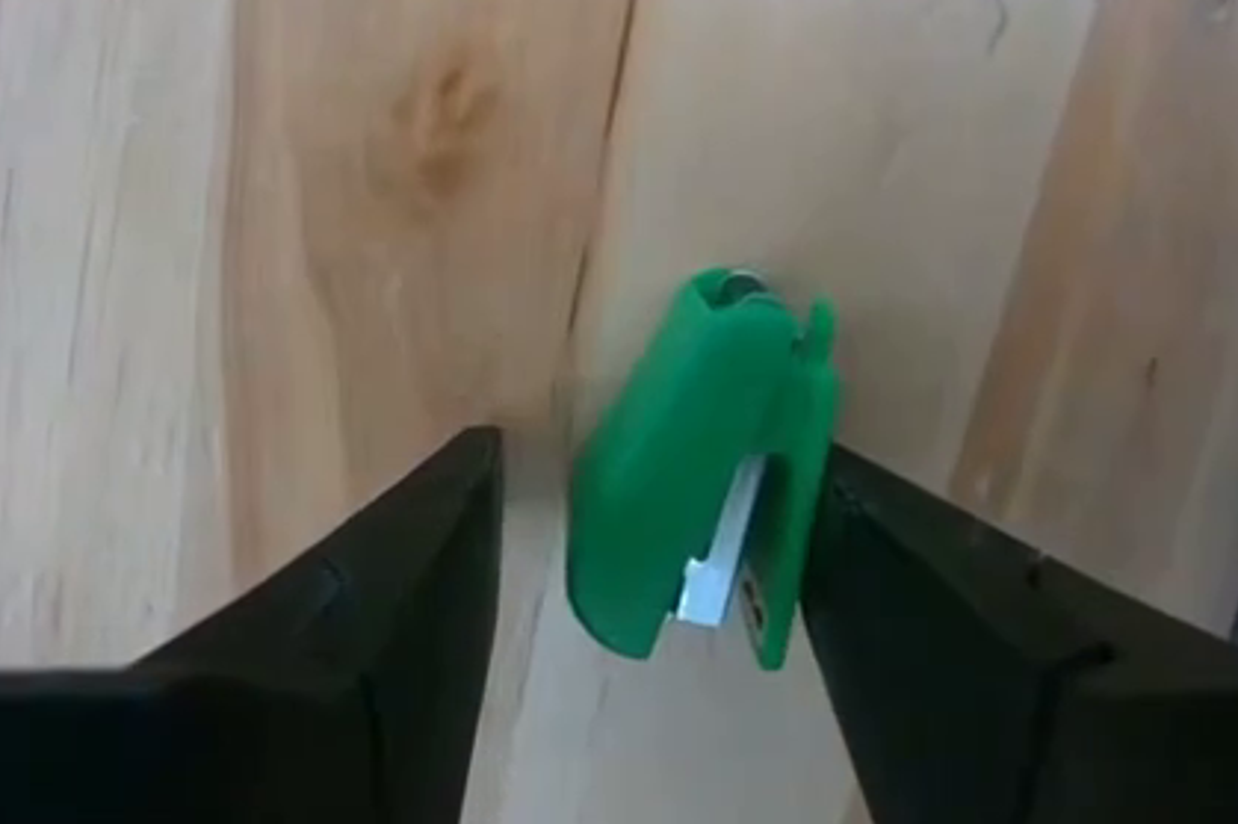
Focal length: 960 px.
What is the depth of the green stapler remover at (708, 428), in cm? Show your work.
True size ≈ 4.0 cm
Edges: (669, 621), (741, 270)
Size in pixels = √((741 - 669)² + (621 - 270)²) = 358 px
Distance from the camera = focal length × true size / size in pixels = 960 × 4.0 / 358 = 10.7 cm
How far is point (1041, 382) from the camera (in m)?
0.115
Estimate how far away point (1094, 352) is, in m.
0.114
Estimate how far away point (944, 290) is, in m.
0.112
